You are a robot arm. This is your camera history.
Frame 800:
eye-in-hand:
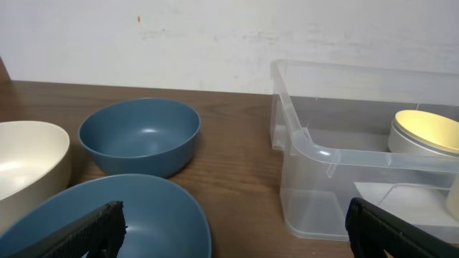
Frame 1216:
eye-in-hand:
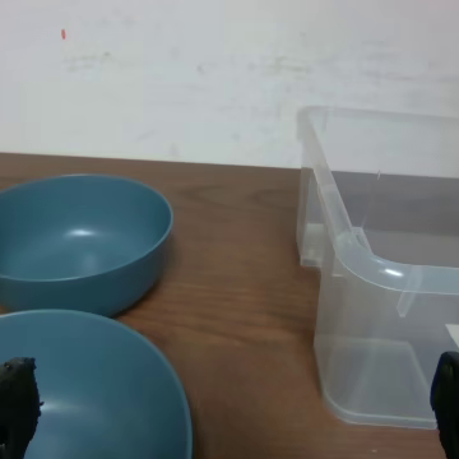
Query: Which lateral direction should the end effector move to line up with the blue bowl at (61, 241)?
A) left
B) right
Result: A)
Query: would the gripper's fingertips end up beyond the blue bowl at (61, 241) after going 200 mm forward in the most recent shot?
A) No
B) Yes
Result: A)
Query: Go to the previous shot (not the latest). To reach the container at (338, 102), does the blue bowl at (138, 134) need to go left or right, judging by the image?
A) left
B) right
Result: B)
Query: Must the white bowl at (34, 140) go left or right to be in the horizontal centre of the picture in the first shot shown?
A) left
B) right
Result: B)
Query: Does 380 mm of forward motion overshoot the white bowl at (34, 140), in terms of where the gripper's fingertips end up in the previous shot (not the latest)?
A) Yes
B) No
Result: A)
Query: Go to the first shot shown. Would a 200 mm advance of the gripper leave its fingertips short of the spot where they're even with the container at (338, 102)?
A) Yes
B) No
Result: A)
